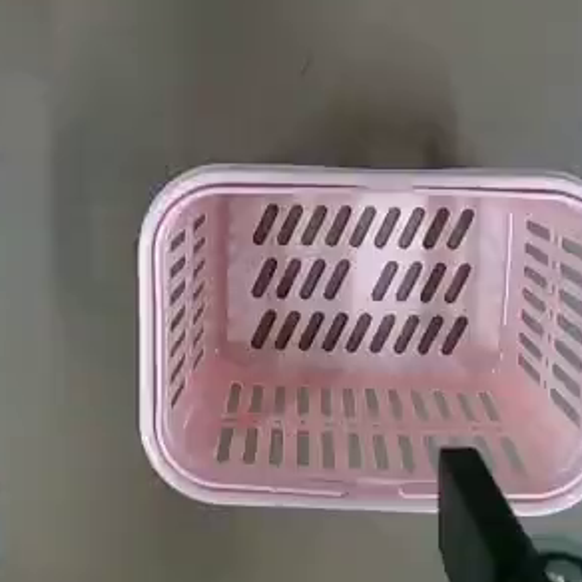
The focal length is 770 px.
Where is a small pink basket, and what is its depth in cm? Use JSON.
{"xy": [347, 321], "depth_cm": 59.3}
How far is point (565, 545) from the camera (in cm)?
60.4
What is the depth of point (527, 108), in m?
0.563
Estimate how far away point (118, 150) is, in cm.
58.5
